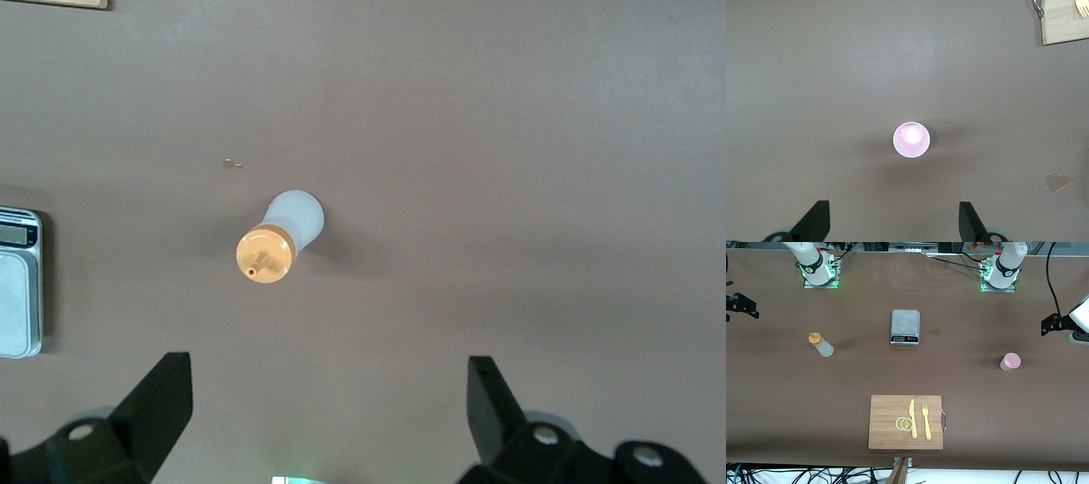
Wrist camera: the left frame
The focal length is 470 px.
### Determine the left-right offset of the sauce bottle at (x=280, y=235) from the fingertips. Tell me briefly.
Something like 6.4 centimeters to the left.

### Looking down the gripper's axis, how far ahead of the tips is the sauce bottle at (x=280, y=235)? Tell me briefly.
Something like 27.4 centimeters.

